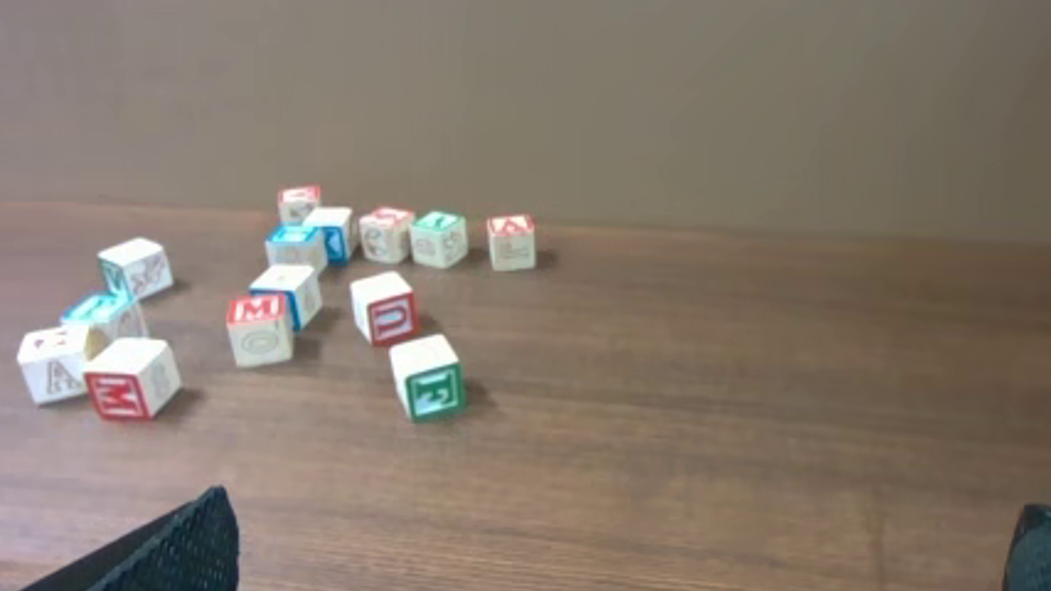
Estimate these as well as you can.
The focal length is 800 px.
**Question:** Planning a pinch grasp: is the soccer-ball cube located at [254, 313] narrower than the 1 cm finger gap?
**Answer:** No.

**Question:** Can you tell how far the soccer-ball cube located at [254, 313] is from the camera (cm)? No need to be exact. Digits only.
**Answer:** 46

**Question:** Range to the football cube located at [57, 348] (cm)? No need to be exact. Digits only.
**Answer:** 42

